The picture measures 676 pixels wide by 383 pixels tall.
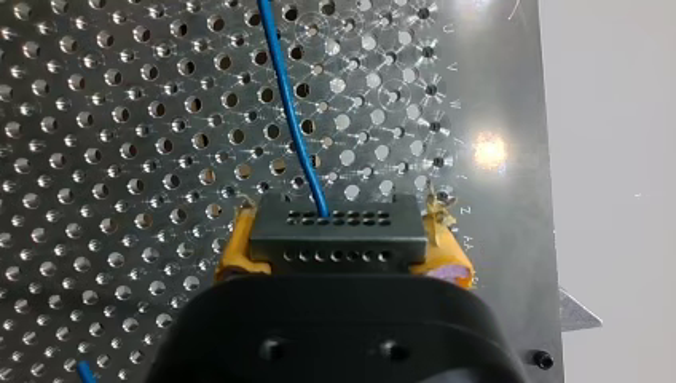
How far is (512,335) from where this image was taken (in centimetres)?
30.1

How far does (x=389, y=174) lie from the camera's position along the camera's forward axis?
11.24 inches

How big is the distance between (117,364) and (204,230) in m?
0.105

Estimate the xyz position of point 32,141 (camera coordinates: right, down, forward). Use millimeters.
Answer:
(-173, -36, 271)

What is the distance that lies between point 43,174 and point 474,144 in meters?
0.248

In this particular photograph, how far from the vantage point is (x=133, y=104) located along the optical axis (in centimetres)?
27.0

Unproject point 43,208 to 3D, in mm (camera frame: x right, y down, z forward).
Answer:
(-170, 2, 277)

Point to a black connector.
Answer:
(335, 236)

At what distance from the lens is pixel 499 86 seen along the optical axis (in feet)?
0.910

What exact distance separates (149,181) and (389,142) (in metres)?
0.141

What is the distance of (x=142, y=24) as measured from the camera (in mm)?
263

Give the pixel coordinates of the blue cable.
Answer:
(290, 120)

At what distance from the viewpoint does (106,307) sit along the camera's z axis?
11.58 inches

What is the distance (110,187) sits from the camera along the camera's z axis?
277mm

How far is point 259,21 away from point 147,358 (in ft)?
0.705

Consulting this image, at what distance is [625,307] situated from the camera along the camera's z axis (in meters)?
0.309
